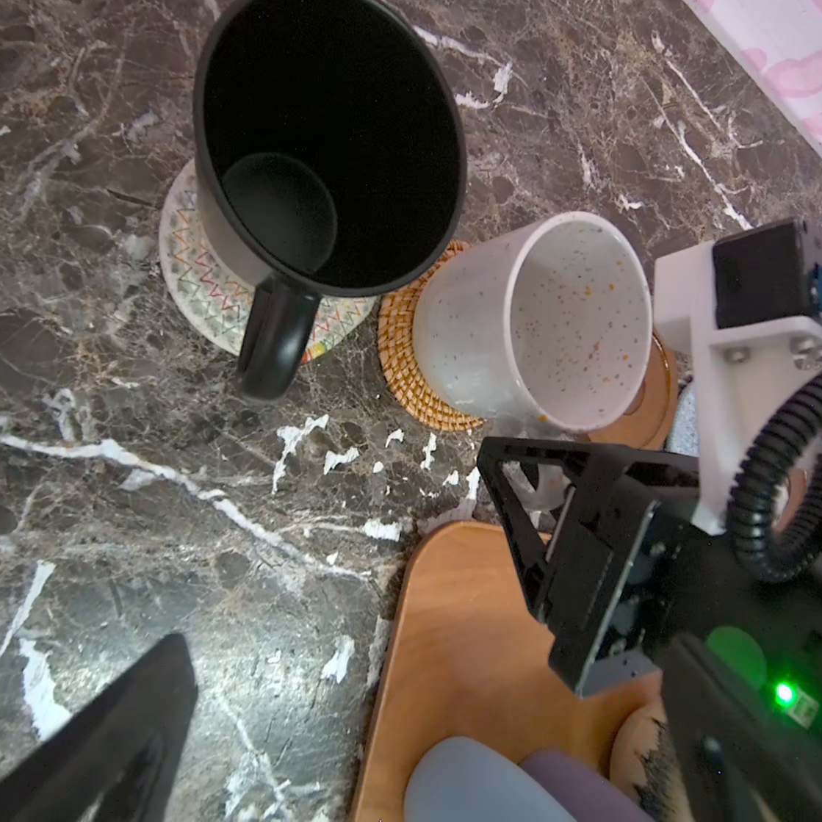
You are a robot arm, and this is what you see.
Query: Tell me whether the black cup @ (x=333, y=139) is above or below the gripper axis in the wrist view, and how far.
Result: Up: 7.8 centimeters.
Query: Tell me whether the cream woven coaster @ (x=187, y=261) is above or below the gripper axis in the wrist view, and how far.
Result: Up: 3.3 centimeters.
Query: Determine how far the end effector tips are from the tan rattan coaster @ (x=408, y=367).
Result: 19.2 centimeters.
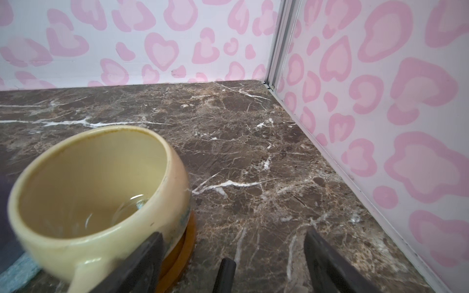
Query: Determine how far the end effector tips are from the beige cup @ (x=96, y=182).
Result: 13.0 centimeters.
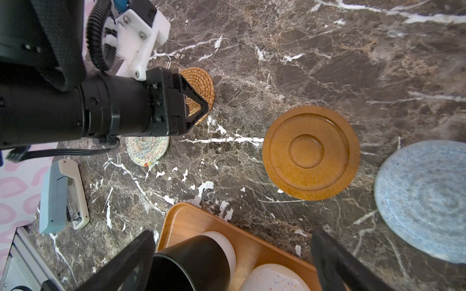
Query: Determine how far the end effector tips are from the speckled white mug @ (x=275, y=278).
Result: 11.0 centimeters.
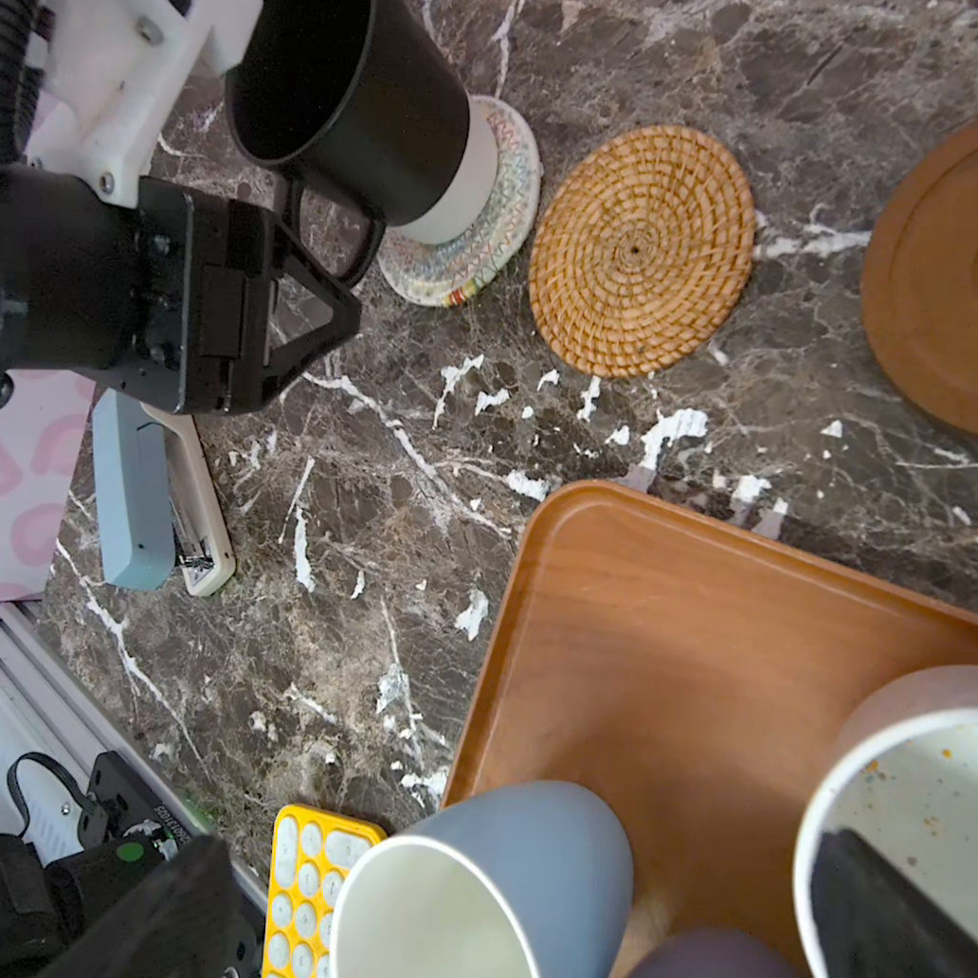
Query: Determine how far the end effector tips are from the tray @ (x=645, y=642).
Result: 18.9 centimeters.
